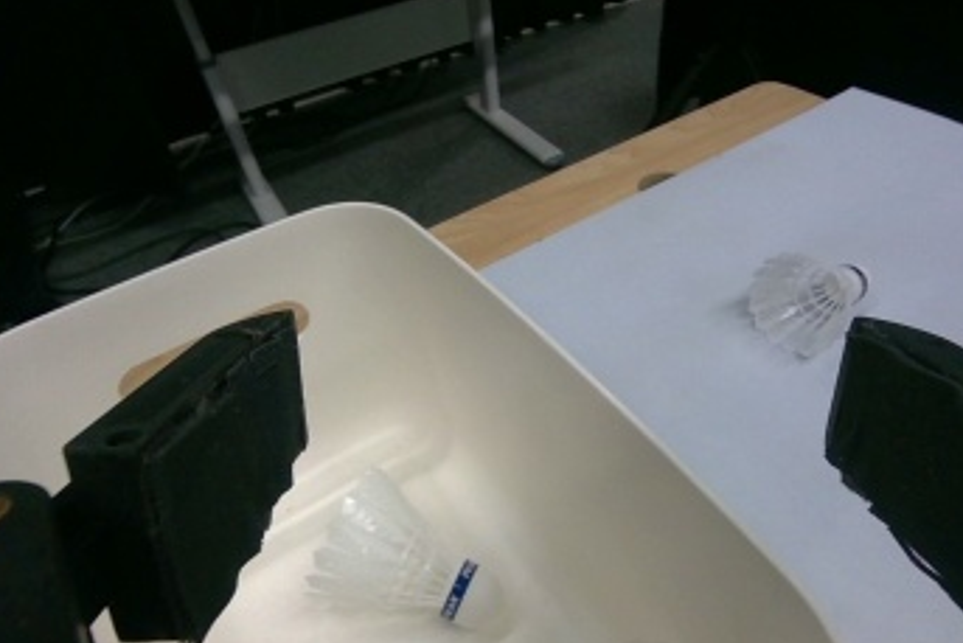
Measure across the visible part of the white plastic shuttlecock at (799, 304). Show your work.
Physical size ~ 5.6 cm
Edge pixels: (780, 343), (821, 262)
Size in pixels = sqrt((821 - 780)**2 + (343 - 262)**2) = 91 px
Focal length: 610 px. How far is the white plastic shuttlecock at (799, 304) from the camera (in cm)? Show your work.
Depth = focal length * physical size / size in pixels = 610 * 5.6 / 91 = 37.5 cm
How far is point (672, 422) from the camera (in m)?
0.35
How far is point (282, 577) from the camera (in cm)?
29.8
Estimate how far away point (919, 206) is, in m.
0.48
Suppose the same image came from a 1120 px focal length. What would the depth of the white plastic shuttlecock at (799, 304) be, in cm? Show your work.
Depth = focal length * physical size / size in pixels = 1120 * 5.6 / 91 = 68.9 cm
